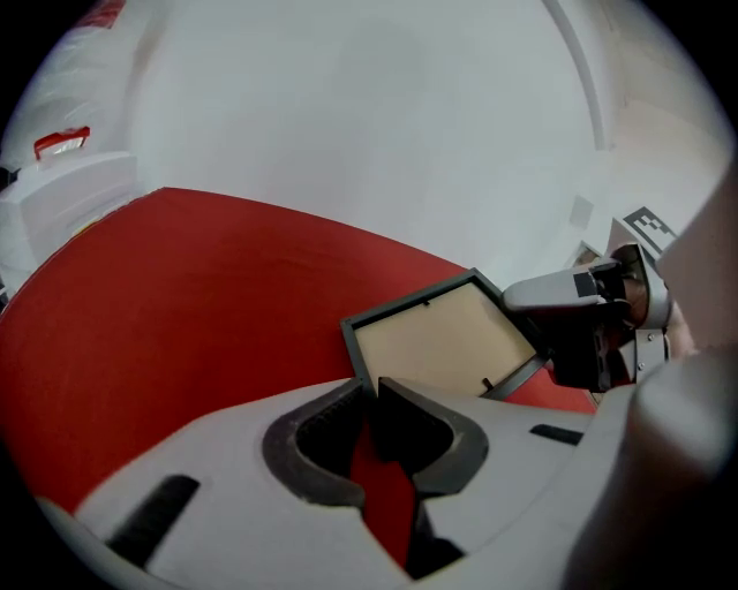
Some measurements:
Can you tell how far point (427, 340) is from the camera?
About 0.137 metres

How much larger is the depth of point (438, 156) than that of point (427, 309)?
About 0.240 metres

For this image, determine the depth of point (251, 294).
About 0.147 metres

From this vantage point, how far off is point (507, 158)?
About 0.431 metres

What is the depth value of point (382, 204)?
About 0.450 metres

